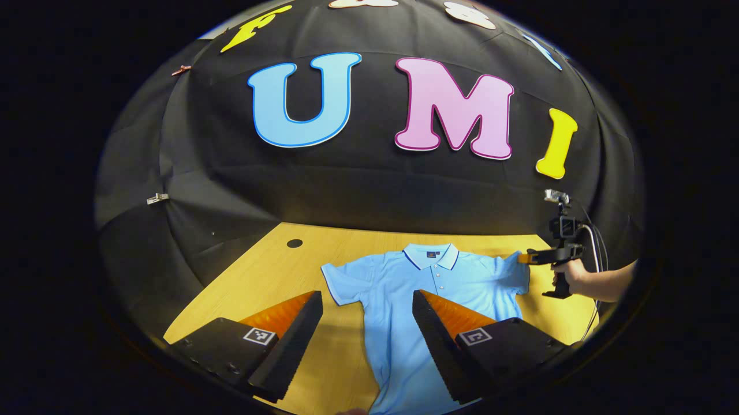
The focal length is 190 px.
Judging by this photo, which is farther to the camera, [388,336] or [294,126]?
[294,126]

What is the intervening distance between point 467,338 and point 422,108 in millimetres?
474

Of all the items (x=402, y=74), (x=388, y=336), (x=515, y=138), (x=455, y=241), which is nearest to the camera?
(x=388, y=336)

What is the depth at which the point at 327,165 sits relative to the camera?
0.470 m

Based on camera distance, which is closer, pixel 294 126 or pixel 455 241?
pixel 294 126

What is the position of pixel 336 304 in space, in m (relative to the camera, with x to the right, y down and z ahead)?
(-0.076, 0.216, 0.333)

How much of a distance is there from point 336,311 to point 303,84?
0.600 metres

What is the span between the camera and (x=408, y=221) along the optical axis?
0.582 m

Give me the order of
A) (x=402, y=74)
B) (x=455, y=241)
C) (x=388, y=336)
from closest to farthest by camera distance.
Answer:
(x=388, y=336) < (x=402, y=74) < (x=455, y=241)

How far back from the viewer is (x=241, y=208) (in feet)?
1.836

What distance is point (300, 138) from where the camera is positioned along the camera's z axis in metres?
0.417

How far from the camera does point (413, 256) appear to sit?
0.488 meters

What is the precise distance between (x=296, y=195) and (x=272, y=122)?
10.46 inches

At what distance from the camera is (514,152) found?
406 mm

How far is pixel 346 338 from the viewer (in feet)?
0.829

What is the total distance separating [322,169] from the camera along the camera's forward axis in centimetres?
47.9

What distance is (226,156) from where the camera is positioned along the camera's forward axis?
43.9cm

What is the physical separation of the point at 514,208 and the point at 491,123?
0.337m

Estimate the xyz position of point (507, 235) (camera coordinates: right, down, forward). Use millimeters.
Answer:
(518, 106, 582)

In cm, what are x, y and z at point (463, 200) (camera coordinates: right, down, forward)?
(26.8, -3.5, 51.0)

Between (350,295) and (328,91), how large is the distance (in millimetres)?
534

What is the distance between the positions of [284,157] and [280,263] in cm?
32.9

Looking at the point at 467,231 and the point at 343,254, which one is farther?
the point at 467,231
